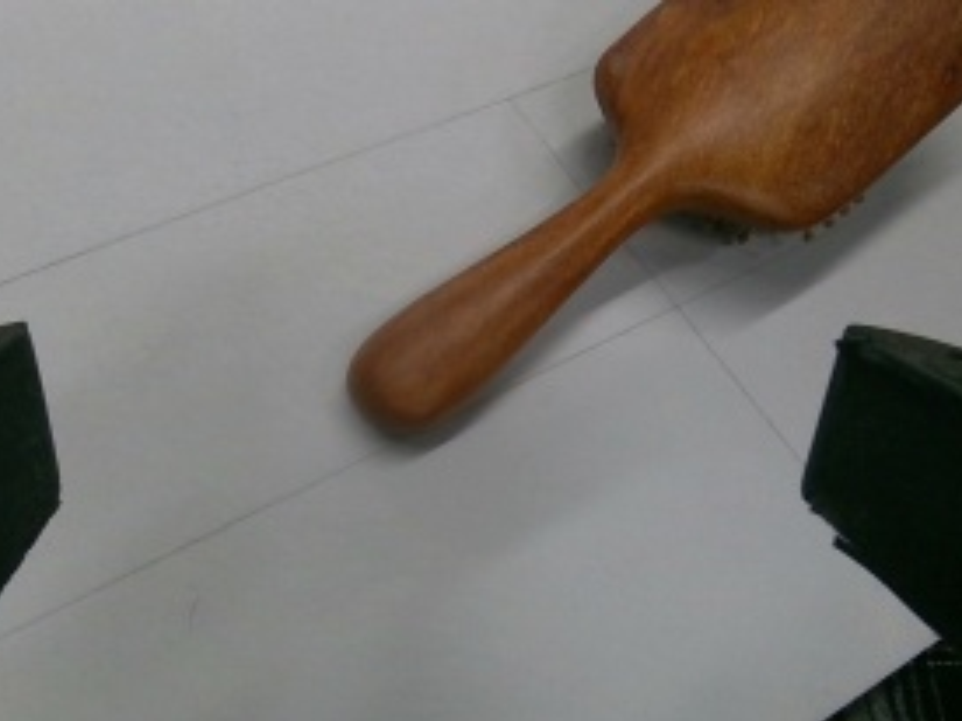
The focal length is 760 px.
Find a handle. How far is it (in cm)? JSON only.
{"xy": [425, 362], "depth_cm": 19.1}
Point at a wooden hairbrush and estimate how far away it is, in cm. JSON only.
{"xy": [771, 96], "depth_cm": 20.5}
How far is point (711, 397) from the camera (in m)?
0.212
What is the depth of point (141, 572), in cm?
18.3
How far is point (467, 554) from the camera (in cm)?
18.9
